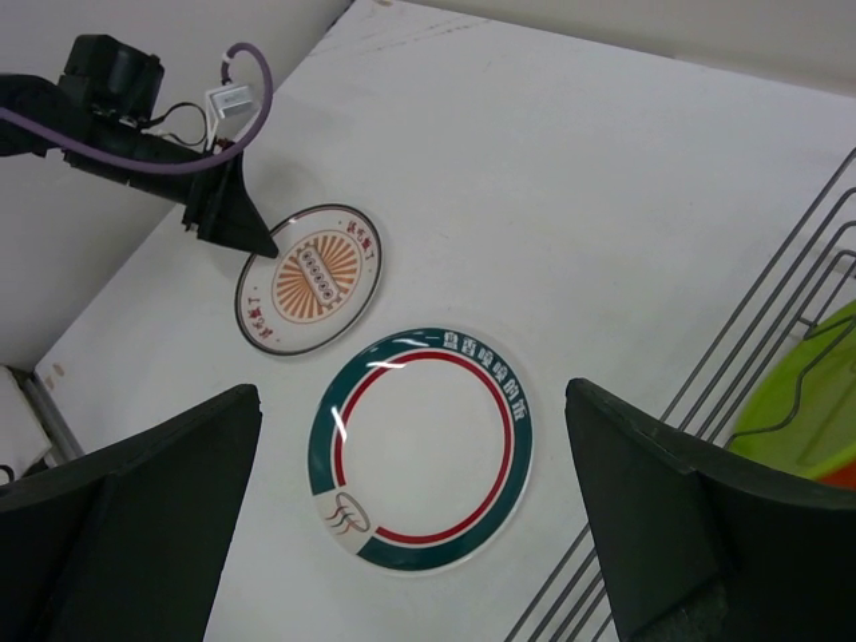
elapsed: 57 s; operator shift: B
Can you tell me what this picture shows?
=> A gripper's view looks down on a white table with two decorated plates, another black gripper touching one of them, and a wire rack holding a green item on the right.
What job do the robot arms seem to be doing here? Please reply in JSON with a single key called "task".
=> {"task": "moving plates between the table and a wire rack"}
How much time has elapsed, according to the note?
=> 57 seconds
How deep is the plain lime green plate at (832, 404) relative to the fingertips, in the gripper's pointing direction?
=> 6.5 centimeters
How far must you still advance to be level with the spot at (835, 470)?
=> 2.0 centimeters
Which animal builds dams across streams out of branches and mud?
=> The beaver
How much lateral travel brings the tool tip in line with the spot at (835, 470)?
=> 19.0 centimeters right
